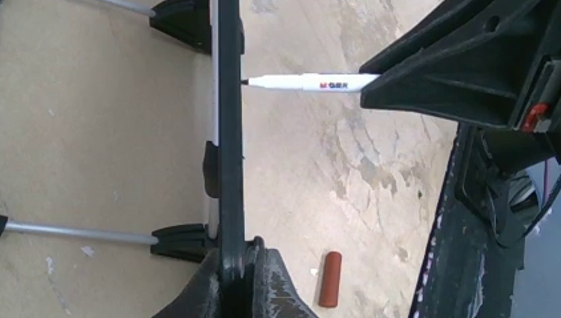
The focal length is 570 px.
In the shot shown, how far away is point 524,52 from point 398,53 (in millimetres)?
63

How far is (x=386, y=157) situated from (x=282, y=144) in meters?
0.125

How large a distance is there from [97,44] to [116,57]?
1.4 cm

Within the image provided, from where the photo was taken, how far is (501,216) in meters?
0.588

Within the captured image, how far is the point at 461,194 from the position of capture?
55.9cm

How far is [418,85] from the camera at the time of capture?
298 millimetres

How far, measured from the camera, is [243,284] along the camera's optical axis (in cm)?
12.2

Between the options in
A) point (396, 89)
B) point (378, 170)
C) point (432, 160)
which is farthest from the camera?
point (432, 160)

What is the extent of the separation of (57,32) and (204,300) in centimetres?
28.1

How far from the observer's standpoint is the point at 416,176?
0.536 meters

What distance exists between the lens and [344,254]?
430 mm

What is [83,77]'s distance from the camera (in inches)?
13.39

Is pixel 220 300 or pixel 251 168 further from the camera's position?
pixel 251 168

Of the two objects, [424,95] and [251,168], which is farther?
[251,168]

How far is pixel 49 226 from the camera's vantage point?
0.952 feet

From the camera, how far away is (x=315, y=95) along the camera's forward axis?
482mm

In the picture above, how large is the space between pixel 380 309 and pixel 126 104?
9.44 inches

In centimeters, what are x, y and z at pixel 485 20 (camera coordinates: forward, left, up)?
(26.4, -9.5, 6.4)

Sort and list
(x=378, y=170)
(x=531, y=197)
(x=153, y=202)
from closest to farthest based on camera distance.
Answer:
1. (x=153, y=202)
2. (x=378, y=170)
3. (x=531, y=197)

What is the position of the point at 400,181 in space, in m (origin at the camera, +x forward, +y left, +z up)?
(0.514, -0.108, -0.020)

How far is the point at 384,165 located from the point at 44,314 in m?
0.320

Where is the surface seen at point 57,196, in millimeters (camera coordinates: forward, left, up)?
(301, 118, -20)

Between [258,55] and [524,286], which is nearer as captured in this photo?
[258,55]
